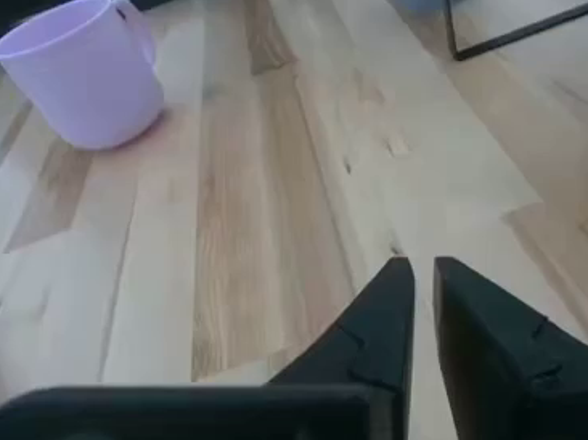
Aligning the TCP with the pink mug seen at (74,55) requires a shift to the left.
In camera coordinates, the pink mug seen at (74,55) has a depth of 34 cm.
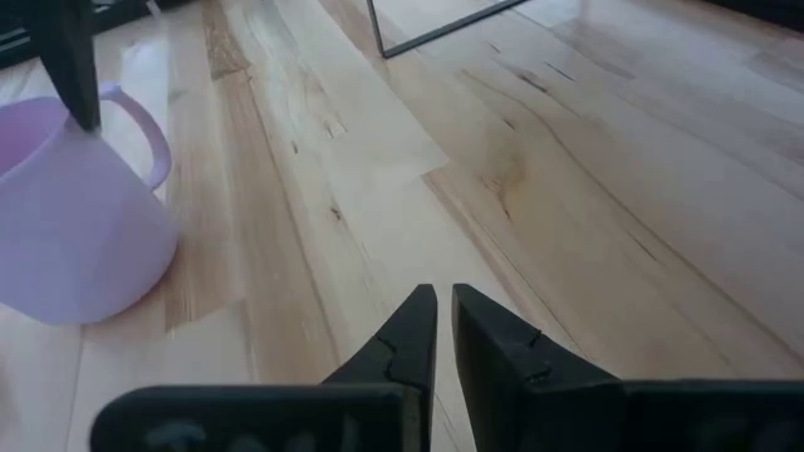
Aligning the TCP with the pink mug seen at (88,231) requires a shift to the left.
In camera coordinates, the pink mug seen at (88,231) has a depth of 18 cm.
